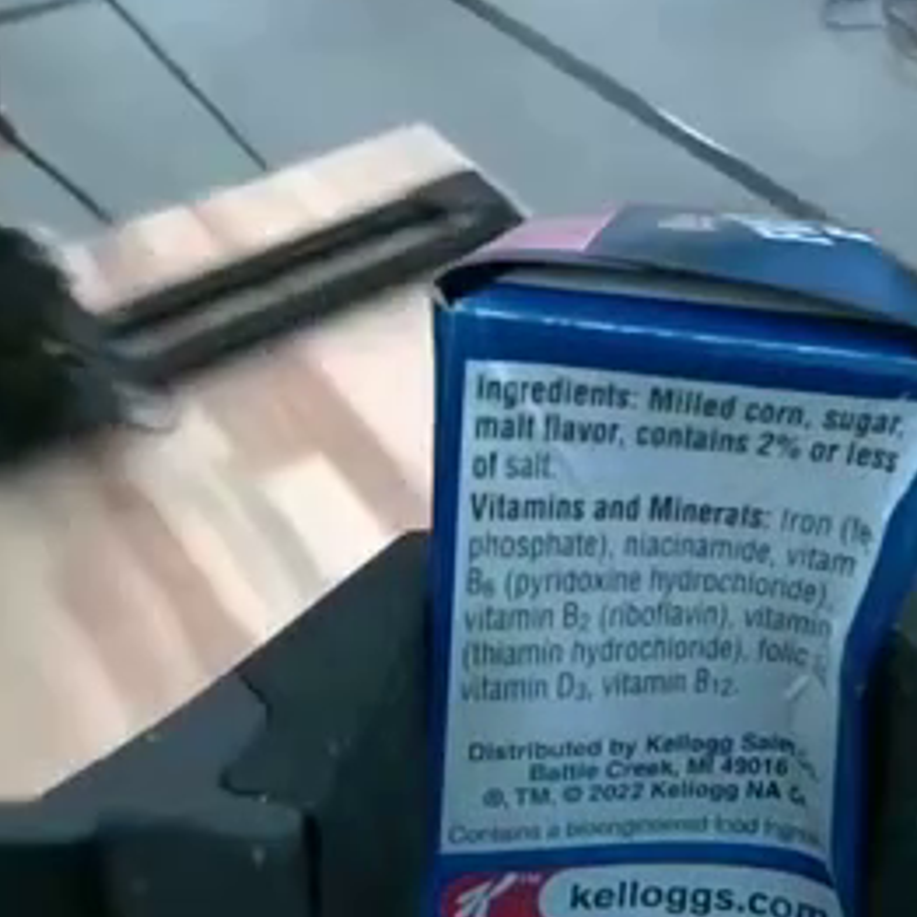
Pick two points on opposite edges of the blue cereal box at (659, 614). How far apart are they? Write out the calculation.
Actual span ≈ 3.4 cm
Edges: (434, 605), (895, 624)
Span in the image = √((895 − 434)² + (624 − 605)²) = 461 px
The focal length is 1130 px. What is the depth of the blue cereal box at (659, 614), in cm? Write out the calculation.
Depth = focal length × actual span ÷ span in the image = 1130 × 3.4 ÷ 461 = 8.3 cm
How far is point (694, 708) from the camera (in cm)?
8.7
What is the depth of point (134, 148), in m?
2.359
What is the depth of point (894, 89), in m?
2.779
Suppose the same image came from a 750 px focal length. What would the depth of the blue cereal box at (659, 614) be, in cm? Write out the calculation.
Depth = focal length × actual span ÷ span in the image = 750 × 3.4 ÷ 461 = 5.5 cm
